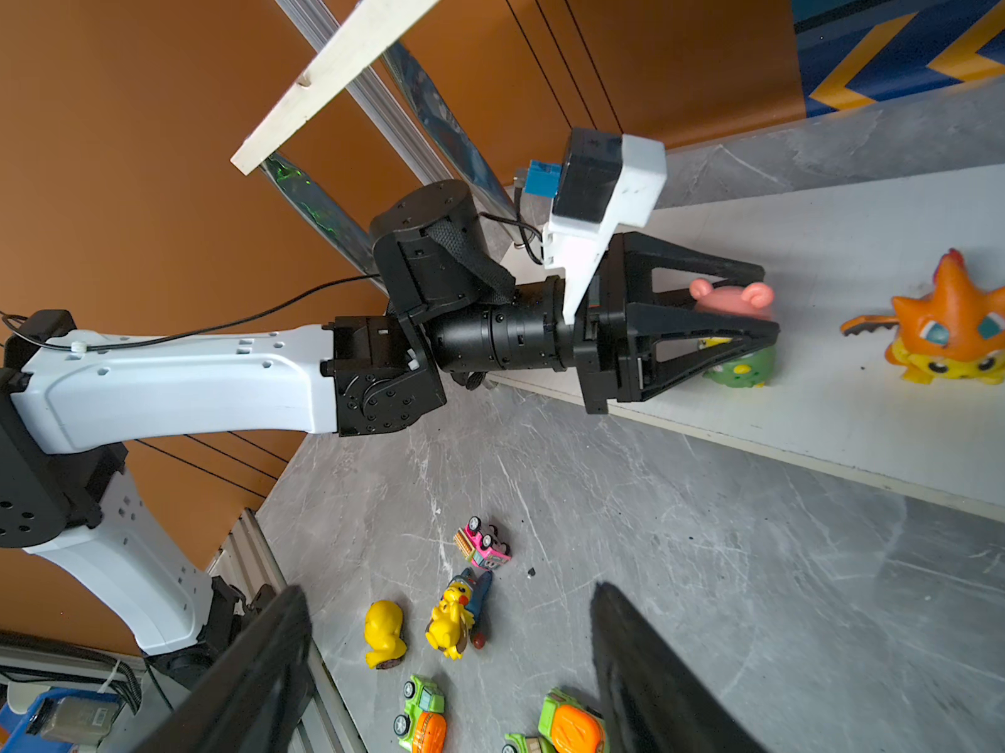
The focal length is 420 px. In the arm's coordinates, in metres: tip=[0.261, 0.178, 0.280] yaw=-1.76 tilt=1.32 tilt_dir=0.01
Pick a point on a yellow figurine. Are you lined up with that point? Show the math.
Yellow figurine: at (384, 618)
Going straight down, the gripper lands at: (729, 729)
Gap right in the picture ≈ -0.265 m
Gap up in the picture ≈ 0.098 m
Picture right, in the arm's axes = (cos(yaw), sin(yaw)) = (cos(-1.76), sin(-1.76)) = (-0.188, -0.982)
Picture up, in the arm's axes = (-sin(yaw), cos(yaw)) = (0.982, -0.188)
Move = gap right × picture right + gap up × picture up = -0.265 × (-0.188, -0.982) + 0.098 × (0.982, -0.188) = (0.146, 0.242) m
Goal = tip + move = (0.261, 0.178) + (0.146, 0.242) = (0.407, 0.420) m
Distance to move = √(0.146² + 0.242²) = 0.283 m
Lined up (within 0.02 m)? 0.283 ≥ 0.02, so no
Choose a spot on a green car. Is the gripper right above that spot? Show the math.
Green car: at (421, 720)
Going straight down, the gripper lands at: (729, 729)
Gap right in the picture ≈ -0.217 m
Gap up in the picture ≈ 0.020 m
Picture right, in the arm's axes = (cos(yaw), sin(yaw)) = (cos(-1.76), sin(-1.76)) = (-0.188, -0.982)
Picture up, in the arm's axes = (-sin(yaw), cos(yaw)) = (0.982, -0.188)
Move = gap right × picture right + gap up × picture up = -0.217 × (-0.188, -0.982) + 0.020 × (0.982, -0.188) = (0.060, 0.209) m
Goal = tip + move = (0.261, 0.178) + (0.060, 0.209) = (0.321, 0.387) m
Distance to move = √(0.060² + 0.209²) = 0.217 m
Lined up (within 0.02 m)? 0.217 ≥ 0.02, so no
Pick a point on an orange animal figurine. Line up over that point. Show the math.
Orange animal figurine: at (941, 346)
Going straight down, the gripper lands at: (729, 729)
Gap right in the picture ≈ 0.157 m
Gap up in the picture ≈ 0.100 m
Picture right, in the arm's axes = (cos(yaw), sin(yaw)) = (cos(-1.76), sin(-1.76)) = (-0.188, -0.982)
Picture up, in the arm's axes = (-sin(yaw), cos(yaw)) = (0.982, -0.188)
Move = gap right × picture right + gap up × picture up = 0.157 × (-0.188, -0.982) + 0.100 × (0.982, -0.188) = (0.069, -0.173) m
Goal = tip + move = (0.261, 0.178) + (0.069, -0.173) = (0.330, 0.005) m
Distance to move = √(0.069² + (-0.173)²) = 0.186 m
Lined up before moving (within 0.02 m)? 0.186 ≥ 0.02, so no
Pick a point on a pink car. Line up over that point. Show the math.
Pink car: at (476, 539)
Going straight down, the gripper lands at: (729, 729)
Gap right in the picture ≈ -0.152 m
Gap up in the picture ≈ 0.139 m
Picture right, in the arm's axes = (cos(yaw), sin(yaw)) = (cos(-1.76), sin(-1.76)) = (-0.188, -0.982)
Picture up, in the arm's axes = (-sin(yaw), cos(yaw)) = (0.982, -0.188)
Move = gap right × picture right + gap up × picture up = -0.152 × (-0.188, -0.982) + 0.139 × (0.982, -0.188) = (0.165, 0.123) m
Goal = tip + move = (0.261, 0.178) + (0.165, 0.123) = (0.426, 0.301) m
Distance to move = √(0.165² + 0.123²) = 0.206 m
Lined up before moving (within 0.02 m)? 0.206 ≥ 0.02, so no
